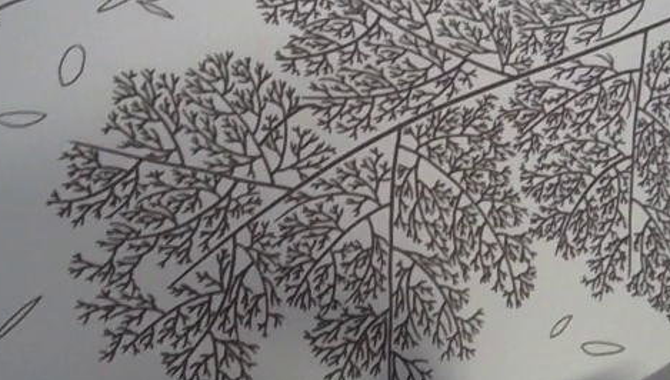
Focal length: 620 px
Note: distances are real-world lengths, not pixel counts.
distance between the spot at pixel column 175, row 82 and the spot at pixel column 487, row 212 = 6 cm.
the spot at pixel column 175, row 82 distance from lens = 11 cm.
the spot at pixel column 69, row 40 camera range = 11 cm.
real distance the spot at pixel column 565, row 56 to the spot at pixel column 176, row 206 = 8 cm.
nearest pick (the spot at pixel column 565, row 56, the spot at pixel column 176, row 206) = The spot at pixel column 176, row 206.
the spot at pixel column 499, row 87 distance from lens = 12 cm.
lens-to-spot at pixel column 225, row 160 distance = 11 cm.
